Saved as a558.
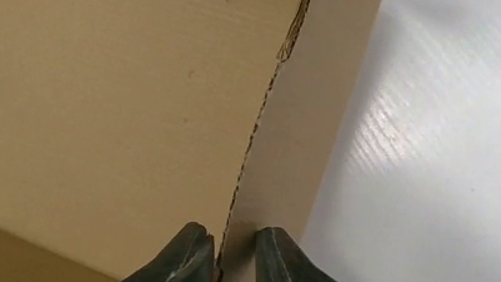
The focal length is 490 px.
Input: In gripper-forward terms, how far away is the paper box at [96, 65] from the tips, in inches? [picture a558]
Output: 5.2 inches
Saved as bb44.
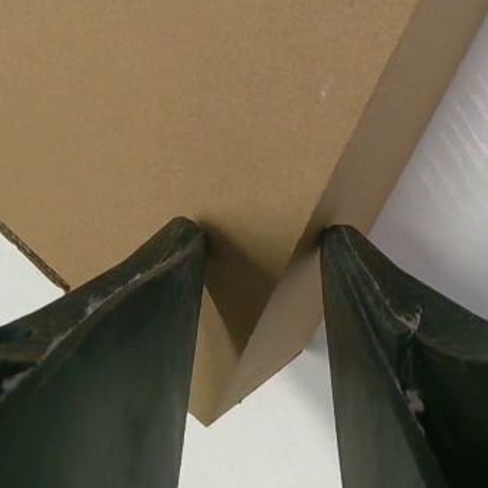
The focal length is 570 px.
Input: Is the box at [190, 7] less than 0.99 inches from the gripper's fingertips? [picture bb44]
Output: no
